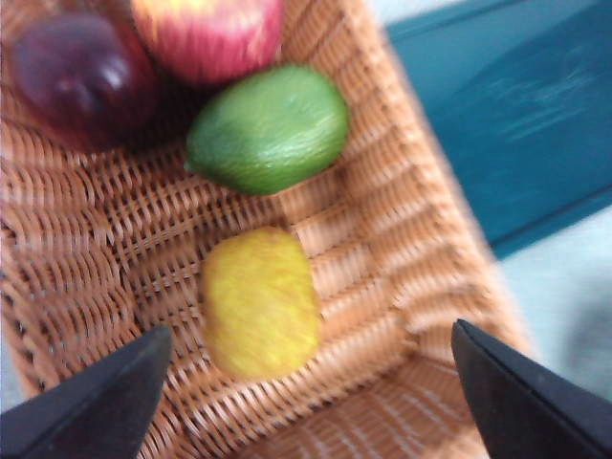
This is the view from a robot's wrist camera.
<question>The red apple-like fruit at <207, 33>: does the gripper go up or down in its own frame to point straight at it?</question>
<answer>up</answer>
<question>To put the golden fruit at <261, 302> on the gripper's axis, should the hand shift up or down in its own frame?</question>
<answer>down</answer>
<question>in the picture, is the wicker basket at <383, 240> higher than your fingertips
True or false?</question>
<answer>True.</answer>
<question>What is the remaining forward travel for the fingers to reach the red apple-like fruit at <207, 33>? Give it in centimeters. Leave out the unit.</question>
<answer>10.1</answer>
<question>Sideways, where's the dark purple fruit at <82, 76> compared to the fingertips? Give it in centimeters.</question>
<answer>left by 9.7</answer>
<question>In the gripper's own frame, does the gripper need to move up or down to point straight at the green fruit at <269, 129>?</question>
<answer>up</answer>
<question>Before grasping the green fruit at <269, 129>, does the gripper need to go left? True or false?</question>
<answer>True.</answer>
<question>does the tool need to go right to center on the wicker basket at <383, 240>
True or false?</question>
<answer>True.</answer>
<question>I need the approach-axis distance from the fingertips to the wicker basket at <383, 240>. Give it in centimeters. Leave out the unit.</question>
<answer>11.5</answer>
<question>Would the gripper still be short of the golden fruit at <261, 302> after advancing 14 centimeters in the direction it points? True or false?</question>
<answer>False.</answer>
